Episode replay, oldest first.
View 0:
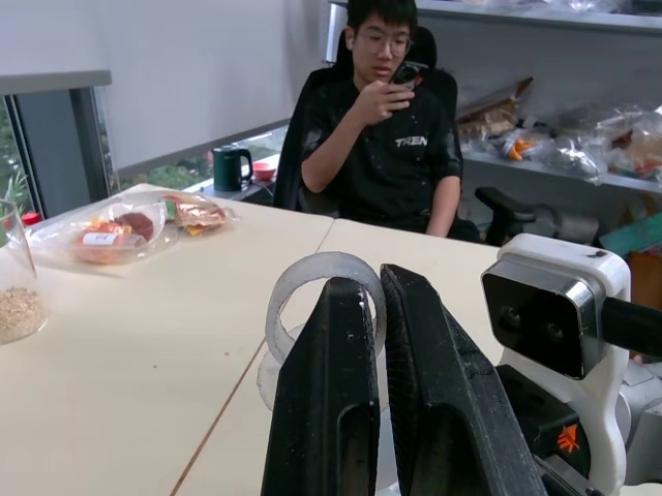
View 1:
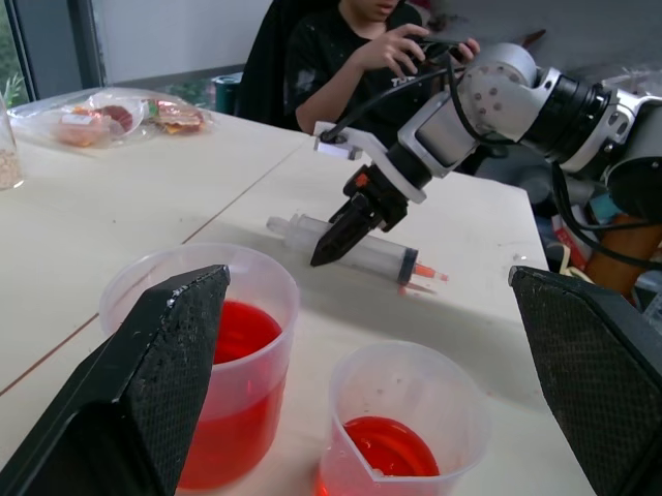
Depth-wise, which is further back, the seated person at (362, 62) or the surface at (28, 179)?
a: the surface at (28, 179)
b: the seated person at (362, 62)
b

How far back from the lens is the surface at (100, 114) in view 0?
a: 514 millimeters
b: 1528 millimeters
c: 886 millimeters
c

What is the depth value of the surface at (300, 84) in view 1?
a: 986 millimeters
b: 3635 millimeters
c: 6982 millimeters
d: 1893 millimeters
a

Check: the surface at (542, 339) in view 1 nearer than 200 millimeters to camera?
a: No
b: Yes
b

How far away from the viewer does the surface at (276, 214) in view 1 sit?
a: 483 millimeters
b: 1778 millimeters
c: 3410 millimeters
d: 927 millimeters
a

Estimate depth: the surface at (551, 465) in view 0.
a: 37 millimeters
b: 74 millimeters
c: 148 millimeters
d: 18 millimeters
c

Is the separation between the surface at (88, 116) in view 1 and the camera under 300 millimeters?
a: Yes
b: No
b

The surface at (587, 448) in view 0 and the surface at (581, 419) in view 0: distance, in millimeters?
12 millimeters

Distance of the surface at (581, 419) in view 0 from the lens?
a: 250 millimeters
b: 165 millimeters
b

